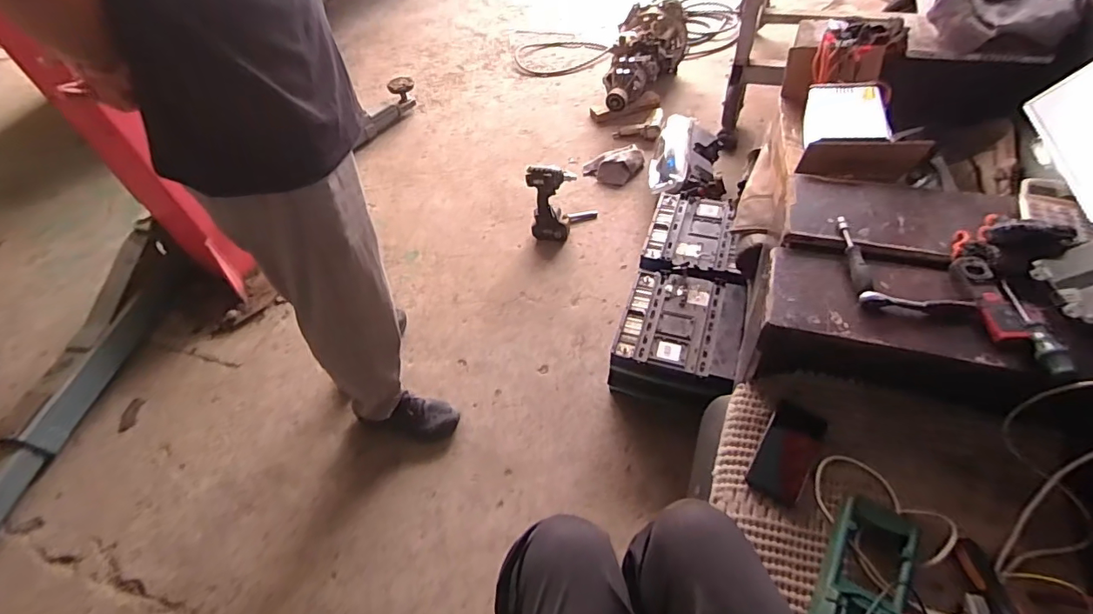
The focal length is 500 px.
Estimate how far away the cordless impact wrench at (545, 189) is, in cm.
165.1
